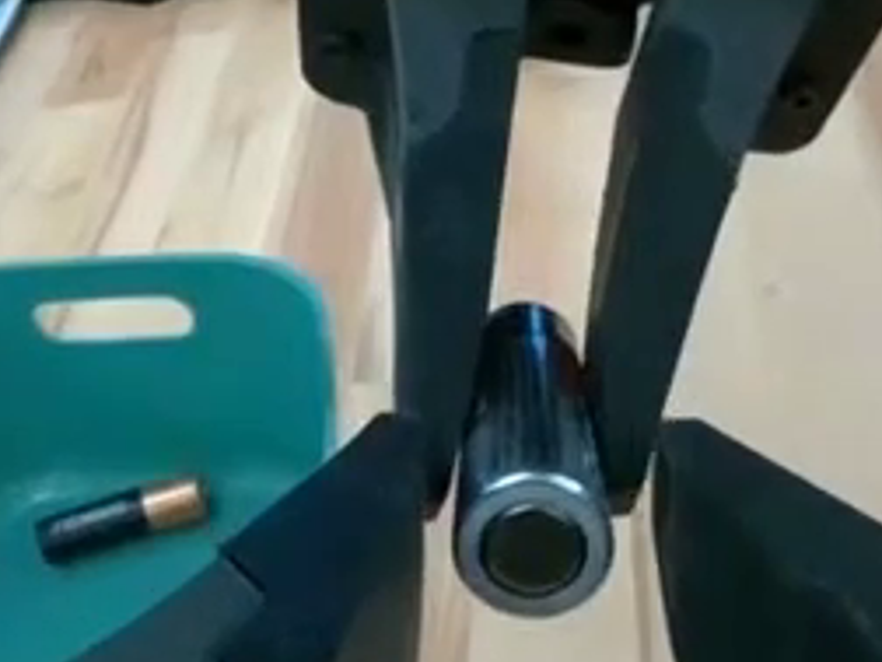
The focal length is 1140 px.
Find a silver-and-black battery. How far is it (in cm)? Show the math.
Location: (530, 537)
Endpoints: (460, 458), (596, 458)
Apparent size = 596 - 460 = 136 px
True size: about 1.2 cm
Depth = focal length * true size / apparent size = 1140 * 1.2 / 136 = 10.1 cm
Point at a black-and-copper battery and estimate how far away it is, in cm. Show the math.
Location: (159, 509)
Endpoints: (40, 542), (205, 494)
Apparent size = sqrt((205 - 40)^2 + (542 - 494)^2) = 172 px
True size: about 4.8 cm
Depth = focal length * true size / apparent size = 1140 * 4.8 / 172 = 31.8 cm
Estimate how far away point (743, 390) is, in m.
0.341
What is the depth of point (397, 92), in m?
0.129
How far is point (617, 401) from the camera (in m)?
0.117
